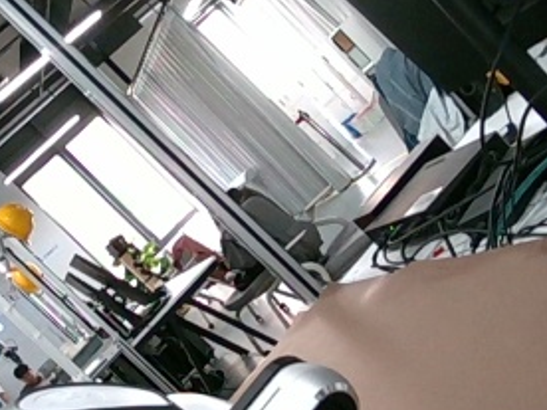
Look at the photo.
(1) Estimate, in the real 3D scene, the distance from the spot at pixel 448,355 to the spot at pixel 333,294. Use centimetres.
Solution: 57.8cm
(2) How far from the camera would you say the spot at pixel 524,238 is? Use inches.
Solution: 36.2in
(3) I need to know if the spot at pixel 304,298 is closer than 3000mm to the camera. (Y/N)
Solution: Y
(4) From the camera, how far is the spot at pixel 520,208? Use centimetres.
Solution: 97.9cm
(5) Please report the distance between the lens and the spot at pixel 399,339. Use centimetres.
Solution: 94.7cm
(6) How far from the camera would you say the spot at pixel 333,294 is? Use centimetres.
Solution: 137.2cm
